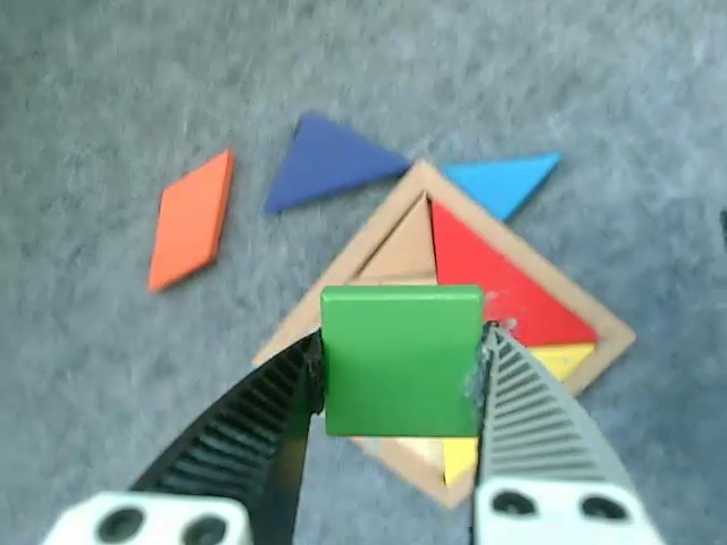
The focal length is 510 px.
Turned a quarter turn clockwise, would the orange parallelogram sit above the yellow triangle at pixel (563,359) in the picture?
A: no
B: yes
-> B
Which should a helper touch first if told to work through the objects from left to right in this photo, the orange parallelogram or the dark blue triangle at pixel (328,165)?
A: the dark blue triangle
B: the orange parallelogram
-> B
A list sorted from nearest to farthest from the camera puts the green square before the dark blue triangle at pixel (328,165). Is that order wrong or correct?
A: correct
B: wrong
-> A
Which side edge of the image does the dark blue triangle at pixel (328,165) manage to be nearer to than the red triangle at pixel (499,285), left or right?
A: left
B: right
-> A
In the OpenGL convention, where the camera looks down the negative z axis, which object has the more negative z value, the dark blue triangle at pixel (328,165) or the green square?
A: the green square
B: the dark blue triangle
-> B
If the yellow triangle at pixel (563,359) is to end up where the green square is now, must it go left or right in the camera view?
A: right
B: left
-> B
